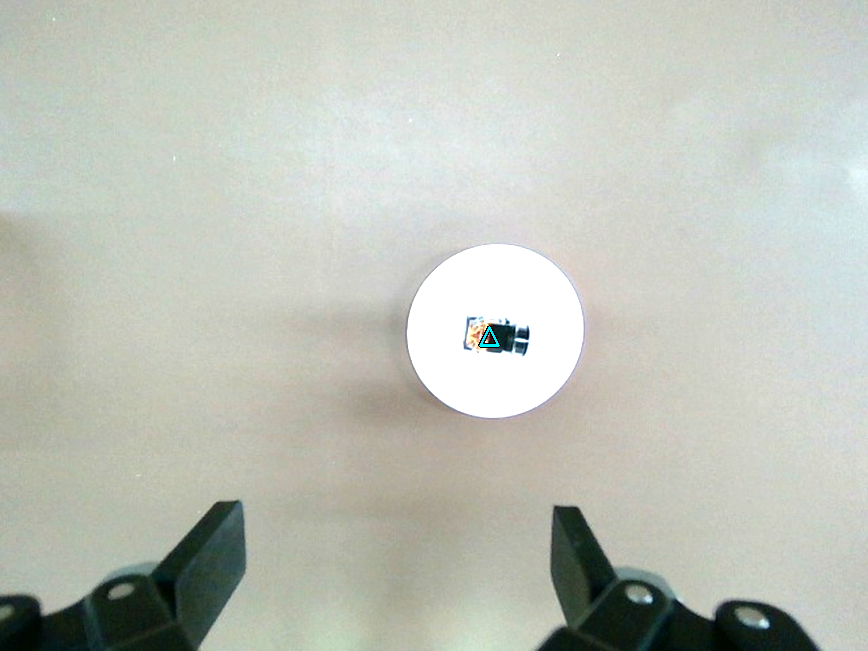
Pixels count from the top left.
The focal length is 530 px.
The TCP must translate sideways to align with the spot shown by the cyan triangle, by 6.9 cm to the right.
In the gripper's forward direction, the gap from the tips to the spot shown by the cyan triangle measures 38.0 cm.
